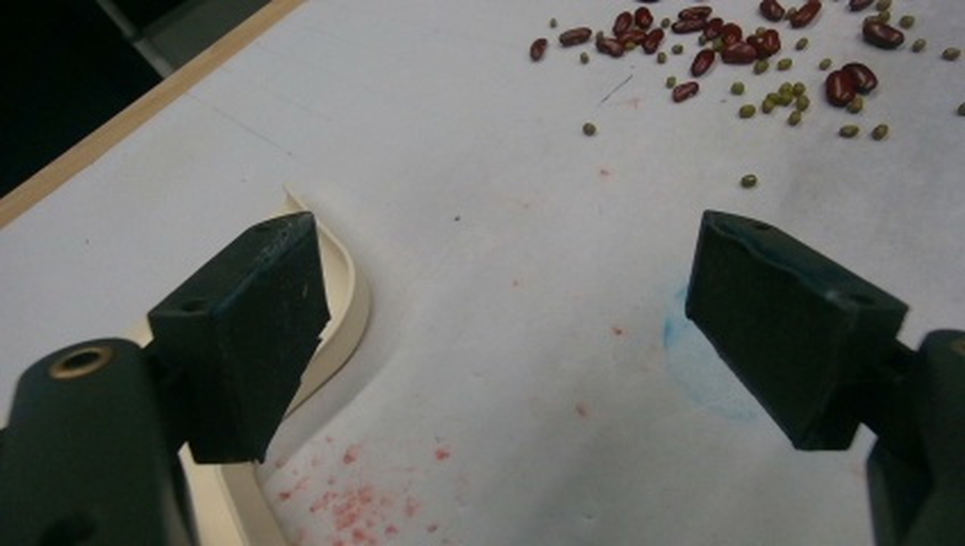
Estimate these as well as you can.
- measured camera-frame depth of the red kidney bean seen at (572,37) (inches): 10.0
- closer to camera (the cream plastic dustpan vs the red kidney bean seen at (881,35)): cream plastic dustpan
